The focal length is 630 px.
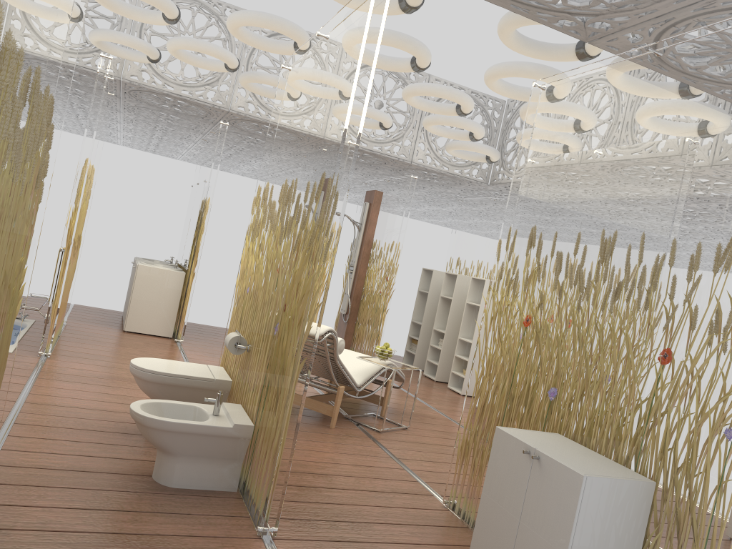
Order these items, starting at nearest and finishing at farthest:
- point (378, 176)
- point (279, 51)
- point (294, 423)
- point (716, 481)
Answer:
point (716, 481) → point (294, 423) → point (279, 51) → point (378, 176)

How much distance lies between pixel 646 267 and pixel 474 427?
56.7 inches

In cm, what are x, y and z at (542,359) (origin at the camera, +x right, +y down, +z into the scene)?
(90, 43, 323)

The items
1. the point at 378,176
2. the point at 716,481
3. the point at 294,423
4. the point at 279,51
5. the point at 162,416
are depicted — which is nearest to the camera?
the point at 716,481

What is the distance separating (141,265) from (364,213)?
322cm

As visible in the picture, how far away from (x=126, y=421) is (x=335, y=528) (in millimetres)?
1741

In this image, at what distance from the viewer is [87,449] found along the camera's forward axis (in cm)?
351

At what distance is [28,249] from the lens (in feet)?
8.44

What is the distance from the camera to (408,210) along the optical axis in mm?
8291

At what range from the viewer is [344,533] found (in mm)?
3136

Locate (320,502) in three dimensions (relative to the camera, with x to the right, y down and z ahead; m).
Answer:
(-0.25, 1.25, 3.47)

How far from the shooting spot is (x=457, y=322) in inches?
335

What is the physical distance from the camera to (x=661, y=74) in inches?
112

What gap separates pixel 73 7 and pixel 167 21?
3.14 meters

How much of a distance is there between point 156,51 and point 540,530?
239 inches

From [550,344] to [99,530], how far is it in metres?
2.24

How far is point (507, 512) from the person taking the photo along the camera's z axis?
2688 mm

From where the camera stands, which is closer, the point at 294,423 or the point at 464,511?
the point at 294,423

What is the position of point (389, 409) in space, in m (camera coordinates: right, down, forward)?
(0.23, 1.32, 6.17)

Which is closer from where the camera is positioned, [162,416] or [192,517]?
[192,517]

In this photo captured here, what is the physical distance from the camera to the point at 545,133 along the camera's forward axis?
3.58 metres

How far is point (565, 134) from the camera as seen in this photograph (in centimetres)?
341

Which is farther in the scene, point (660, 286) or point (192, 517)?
point (192, 517)
